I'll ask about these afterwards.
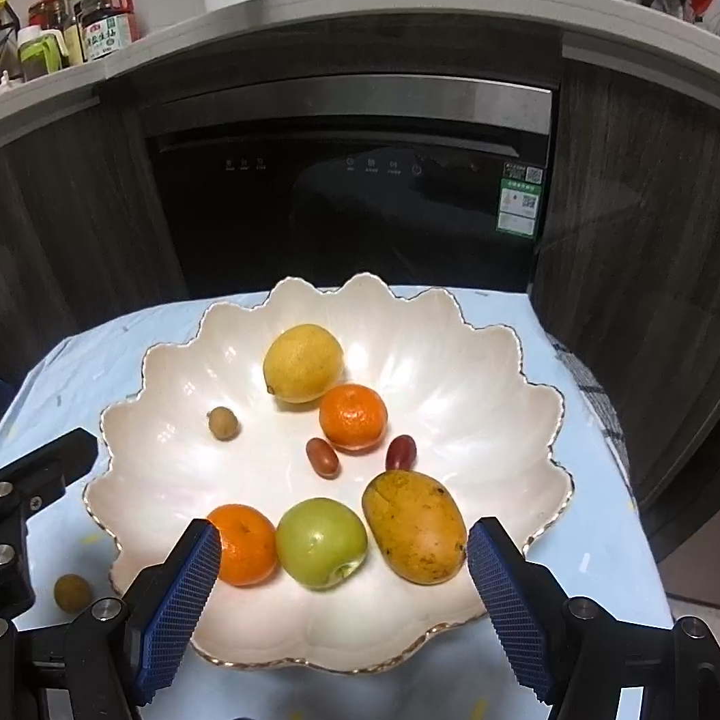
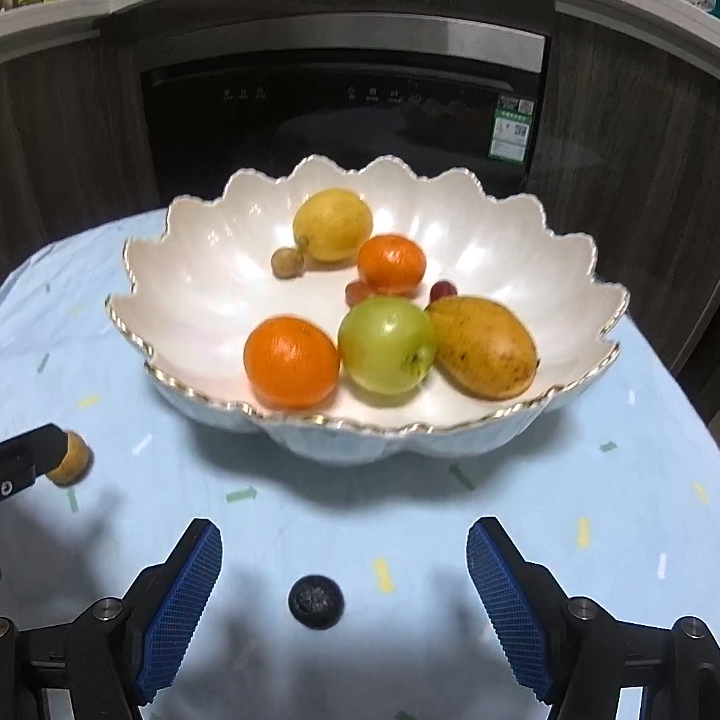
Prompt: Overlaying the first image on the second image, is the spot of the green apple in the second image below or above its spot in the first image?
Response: above

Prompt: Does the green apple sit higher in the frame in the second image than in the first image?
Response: yes

